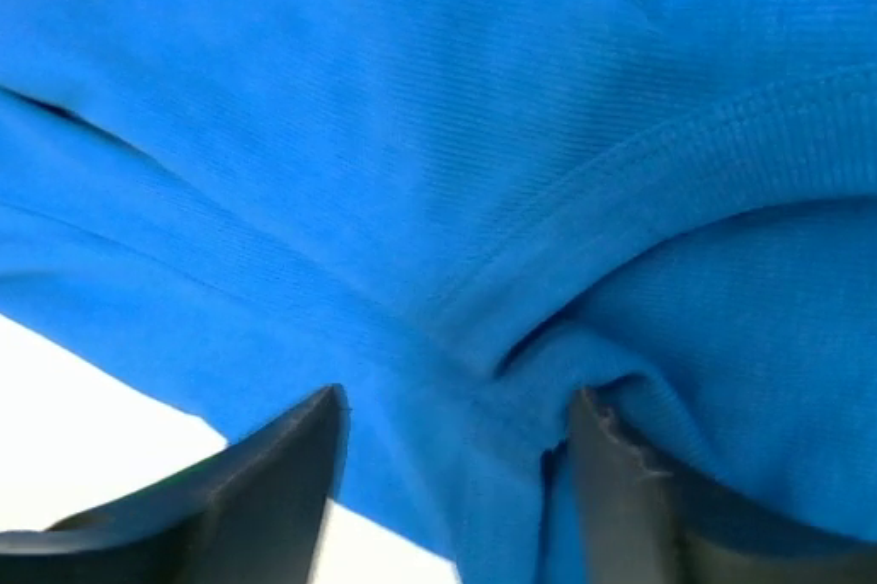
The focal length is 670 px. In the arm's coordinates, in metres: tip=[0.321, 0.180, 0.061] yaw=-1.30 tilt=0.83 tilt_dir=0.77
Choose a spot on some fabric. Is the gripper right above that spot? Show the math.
Fabric: pixel (462, 167)
Going straight down, the gripper lands at: (506, 380)
Error right in the image ≈ -0.008 m
Error up in the image ≈ 0.053 m
Image right, in the arm's axes = (cos(yaw), sin(yaw)) = (cos(-1.30), sin(-1.30)) = (0.267, -0.964)
Image up, in the arm's axes = (-sin(yaw), cos(yaw)) = (0.964, 0.267)
Move = error right · image right + error up · image up = -0.008 · (0.267, -0.964) + 0.053 · (0.964, 0.267) = (0.049, 0.022) m
Target = tip + move = (0.321, 0.180) + (0.049, 0.022) = (0.370, 0.202) m
Distance to move = √(0.049² + 0.022²) = 0.054 m
Lined up (within 0.02 m)? 0.054 ≥ 0.02, so no
